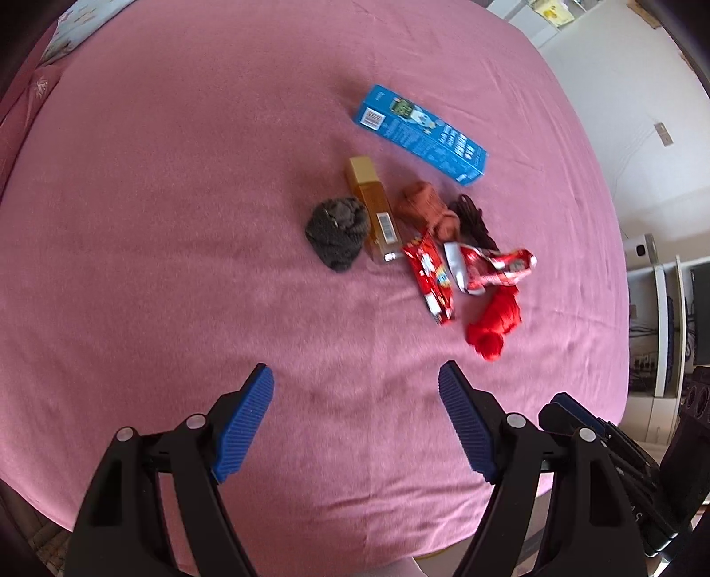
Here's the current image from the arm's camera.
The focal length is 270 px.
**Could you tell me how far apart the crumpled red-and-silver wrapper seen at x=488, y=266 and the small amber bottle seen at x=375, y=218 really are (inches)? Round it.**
~5 inches

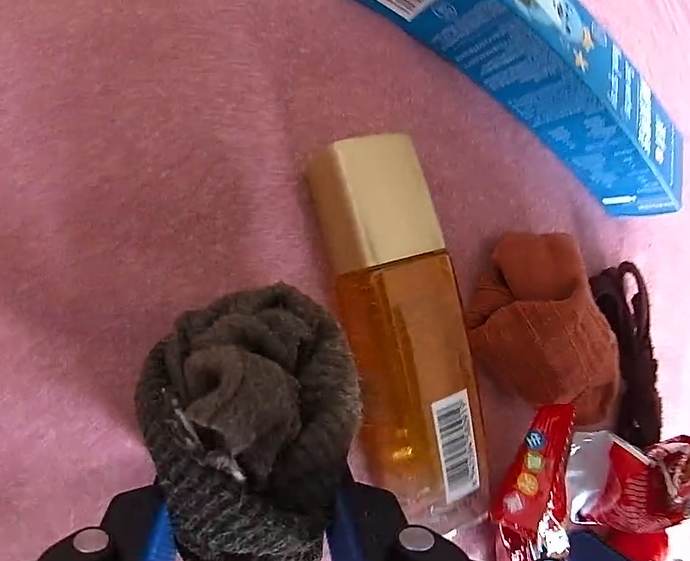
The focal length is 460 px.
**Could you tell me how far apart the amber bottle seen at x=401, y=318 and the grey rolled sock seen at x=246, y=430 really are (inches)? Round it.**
~2 inches

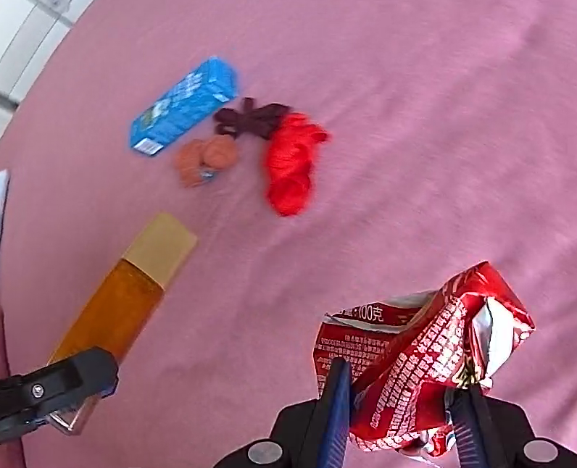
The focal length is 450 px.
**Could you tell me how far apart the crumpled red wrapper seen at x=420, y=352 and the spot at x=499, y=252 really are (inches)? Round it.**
~8 inches

